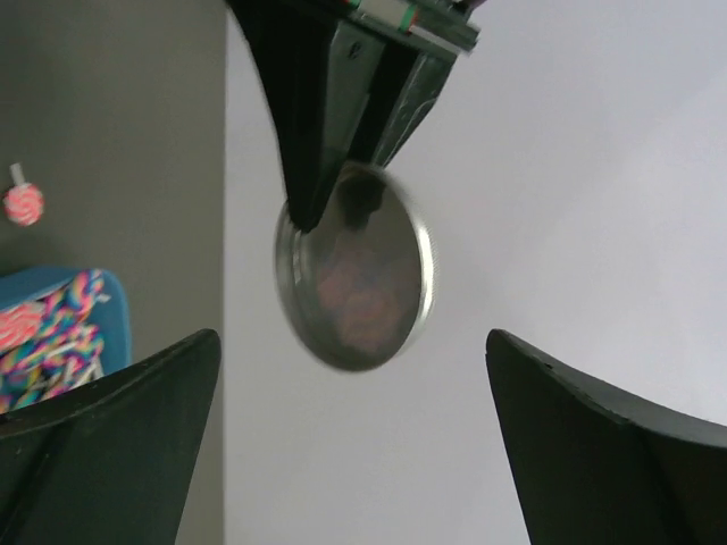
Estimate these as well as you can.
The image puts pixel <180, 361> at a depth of 11 cm.
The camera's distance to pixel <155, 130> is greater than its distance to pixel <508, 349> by 28 cm.
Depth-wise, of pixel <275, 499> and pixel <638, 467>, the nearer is pixel <638, 467>.
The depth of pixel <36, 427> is 7 cm.
